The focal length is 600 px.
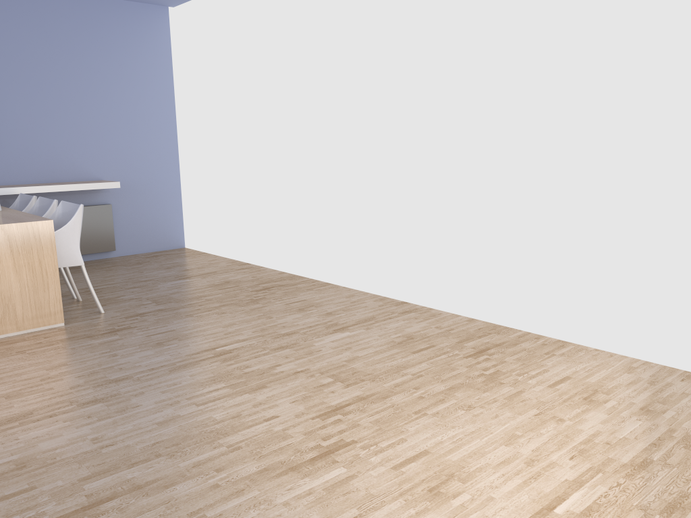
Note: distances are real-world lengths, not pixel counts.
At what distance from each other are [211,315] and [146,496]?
2.24 metres

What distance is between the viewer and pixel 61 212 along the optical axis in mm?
4480

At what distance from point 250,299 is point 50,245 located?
1.45 meters

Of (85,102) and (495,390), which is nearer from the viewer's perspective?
(495,390)

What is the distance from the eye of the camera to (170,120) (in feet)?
22.2

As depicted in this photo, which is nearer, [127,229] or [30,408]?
[30,408]

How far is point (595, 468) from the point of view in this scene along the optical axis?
7.09 ft

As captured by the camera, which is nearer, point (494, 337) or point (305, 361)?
point (305, 361)

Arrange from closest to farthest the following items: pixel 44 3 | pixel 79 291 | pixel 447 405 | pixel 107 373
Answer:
1. pixel 447 405
2. pixel 107 373
3. pixel 79 291
4. pixel 44 3

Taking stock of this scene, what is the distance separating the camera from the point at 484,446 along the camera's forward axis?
233 cm

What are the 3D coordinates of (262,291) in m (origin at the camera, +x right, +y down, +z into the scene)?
(-0.68, 0.27, 4.88)

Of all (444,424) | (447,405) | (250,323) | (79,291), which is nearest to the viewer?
(444,424)

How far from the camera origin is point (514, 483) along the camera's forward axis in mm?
2076

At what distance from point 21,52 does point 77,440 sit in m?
4.70

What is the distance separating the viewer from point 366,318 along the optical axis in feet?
13.3

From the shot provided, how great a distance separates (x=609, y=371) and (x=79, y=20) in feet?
19.1

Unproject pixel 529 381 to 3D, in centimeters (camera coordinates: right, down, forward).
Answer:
(91, 60, 295)

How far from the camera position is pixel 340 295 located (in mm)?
4721

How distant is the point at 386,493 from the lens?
79.9 inches

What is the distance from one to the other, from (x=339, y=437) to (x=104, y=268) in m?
4.27

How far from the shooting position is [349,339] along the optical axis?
3639mm

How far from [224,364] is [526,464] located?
1.71 metres

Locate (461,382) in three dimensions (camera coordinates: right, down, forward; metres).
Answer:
(0.57, 0.61, 2.95)
